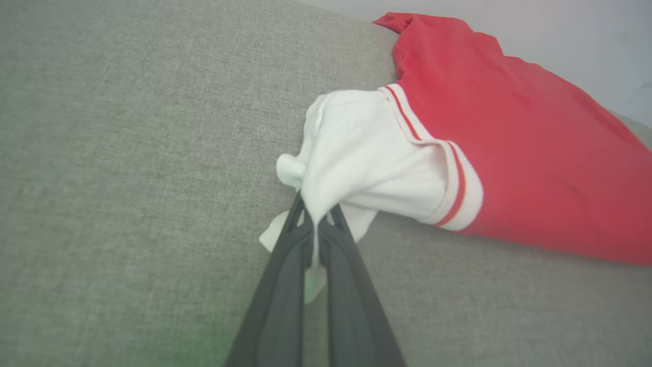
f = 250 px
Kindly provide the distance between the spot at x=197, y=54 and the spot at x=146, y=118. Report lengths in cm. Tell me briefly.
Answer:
About 6.2 cm apart.
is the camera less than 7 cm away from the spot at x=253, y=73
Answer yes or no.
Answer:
No
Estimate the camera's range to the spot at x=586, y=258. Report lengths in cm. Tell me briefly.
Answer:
Approximately 16.3 cm.
